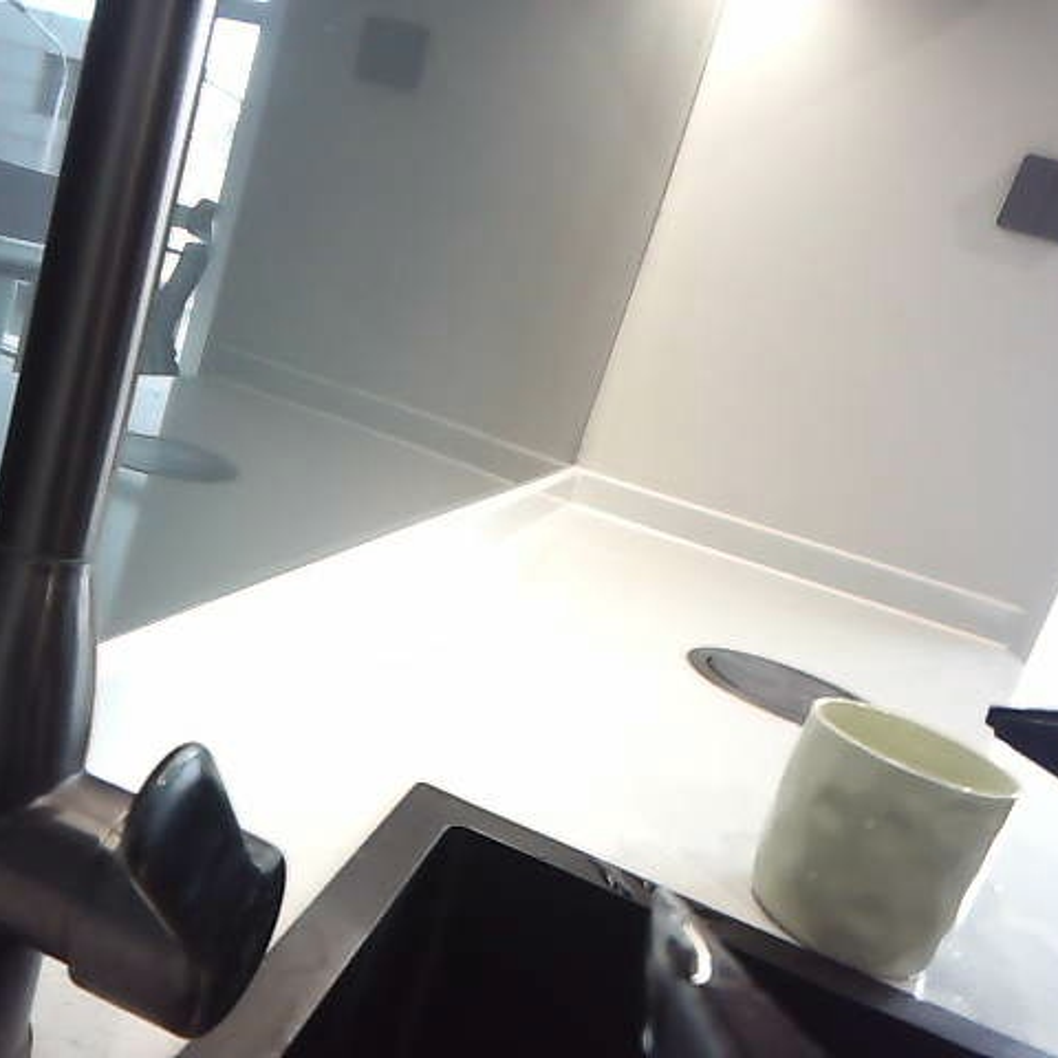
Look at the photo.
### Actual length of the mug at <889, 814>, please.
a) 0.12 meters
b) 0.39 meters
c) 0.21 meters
a) 0.12 meters

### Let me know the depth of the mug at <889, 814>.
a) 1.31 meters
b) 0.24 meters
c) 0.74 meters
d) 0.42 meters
d) 0.42 meters

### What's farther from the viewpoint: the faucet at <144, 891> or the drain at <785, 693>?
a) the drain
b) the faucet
a) the drain

